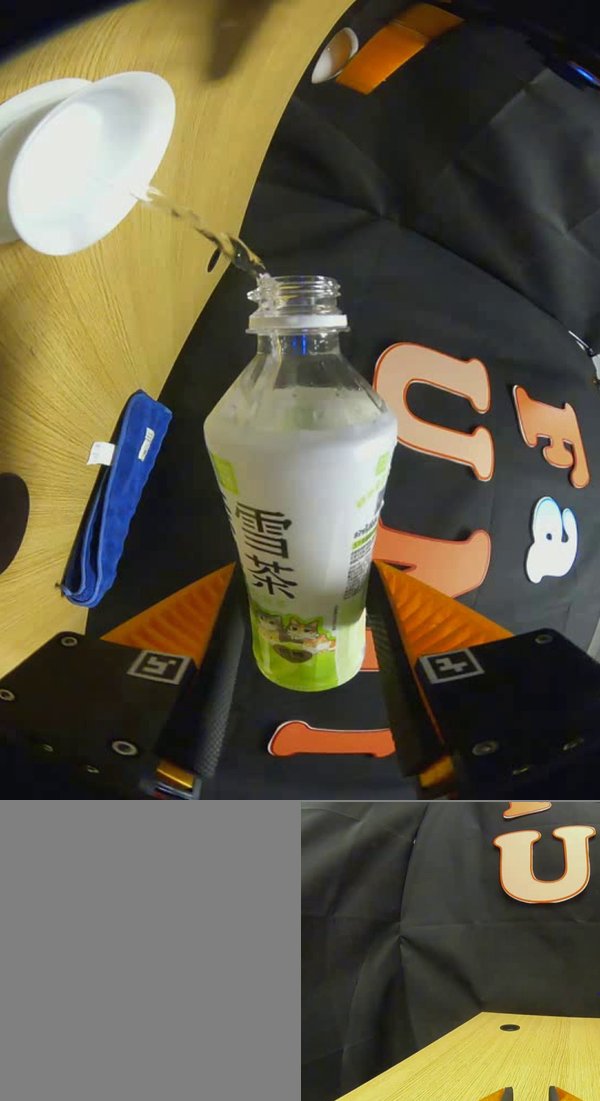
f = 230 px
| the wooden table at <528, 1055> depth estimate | 398mm |
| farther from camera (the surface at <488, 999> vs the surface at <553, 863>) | The surface at <488, 999> |
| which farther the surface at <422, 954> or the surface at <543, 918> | The surface at <422, 954> |
